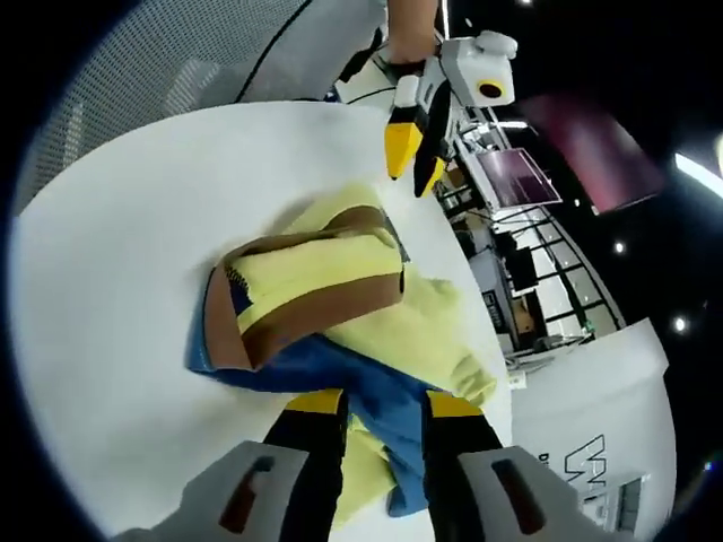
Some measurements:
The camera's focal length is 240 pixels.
Query: Give me the direct distance from the garment at (328,277) to point (435,276). In metres, please. Return JSON.
Result: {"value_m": 0.327}
Query: Can you tell if point (417,244) is closer to the camera than the garment at (328,277)? Return JSON.
Result: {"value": false}
Query: How much depth separates point (430,414) from point (546,358), in metres? Return JSON.
Result: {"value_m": 1.939}
Query: Find which of point (440,228) and point (510,247) lies farther from the camera. Return JSON.
Result: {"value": "point (510,247)"}
Query: Which is at a greater distance from the camera, point (484,353) or point (435,276)? Return JSON.
Result: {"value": "point (484,353)"}
Query: Length of the straight line joining point (510,247) and point (430,414), in metres? Return JSON.
Result: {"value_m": 2.912}
Query: Between point (484,353) and point (546,358), what's the distance, in metres? Return JSON.
Result: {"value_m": 2.237}
